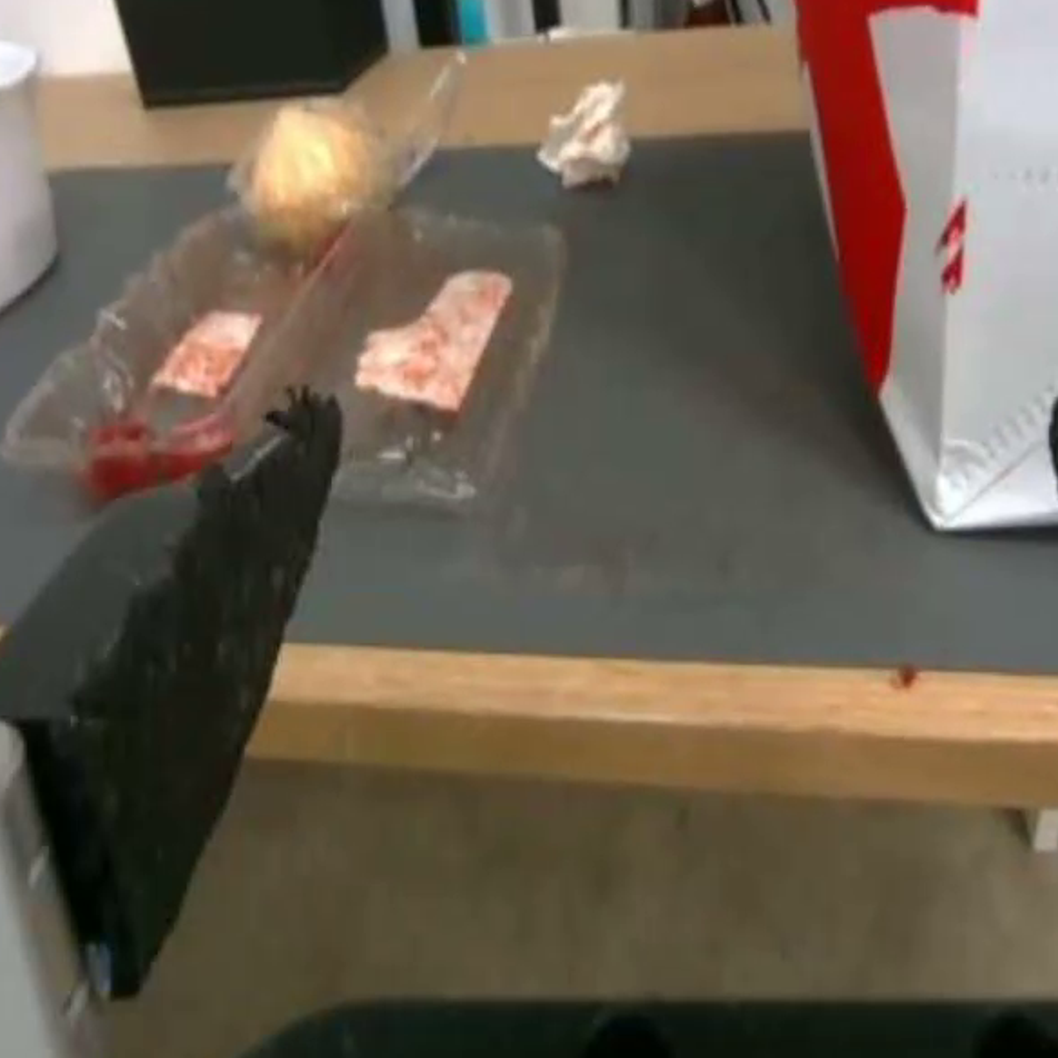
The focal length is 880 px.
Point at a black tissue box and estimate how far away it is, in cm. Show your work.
Pixel: (265, 20)
Opposite edges: (123, 29), (379, 3)
Size in pixels = √((379 - 123)² + (29 - 3)²) = 257 px
Real size ≈ 23.1 cm
Distance = focal length × real size / size in pixels = 880 × 23.1 / 257 = 79.1 cm
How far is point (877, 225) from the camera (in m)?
0.31
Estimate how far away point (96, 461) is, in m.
0.36
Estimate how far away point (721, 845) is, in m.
1.13
